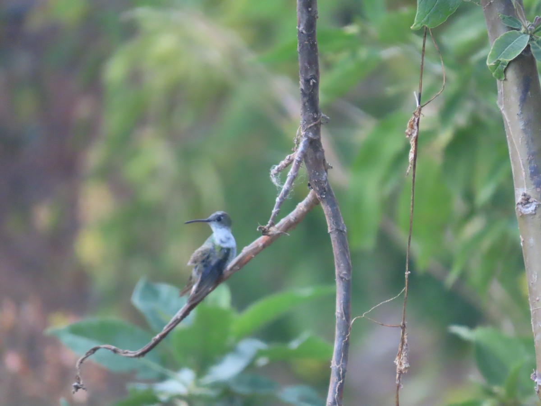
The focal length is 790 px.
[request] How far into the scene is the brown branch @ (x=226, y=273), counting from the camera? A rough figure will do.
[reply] 25 in
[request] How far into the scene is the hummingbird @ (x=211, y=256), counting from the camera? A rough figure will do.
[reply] 25 in
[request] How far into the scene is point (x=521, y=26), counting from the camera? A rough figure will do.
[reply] 23 in
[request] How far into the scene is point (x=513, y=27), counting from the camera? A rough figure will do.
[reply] 23 in
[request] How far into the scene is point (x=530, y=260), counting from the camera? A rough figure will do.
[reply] 23 in
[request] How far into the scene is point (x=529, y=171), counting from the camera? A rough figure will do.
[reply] 23 in
